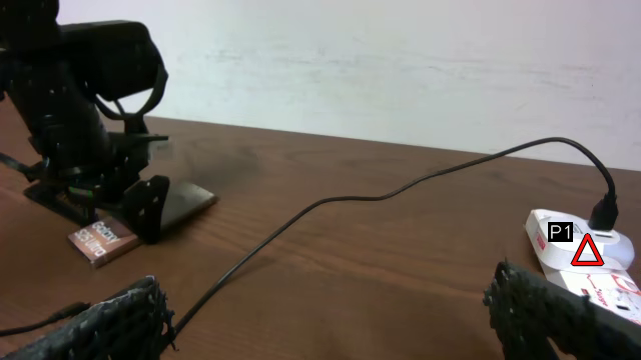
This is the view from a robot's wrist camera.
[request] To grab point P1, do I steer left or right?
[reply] right
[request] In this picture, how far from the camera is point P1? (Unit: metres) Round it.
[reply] 0.28 m
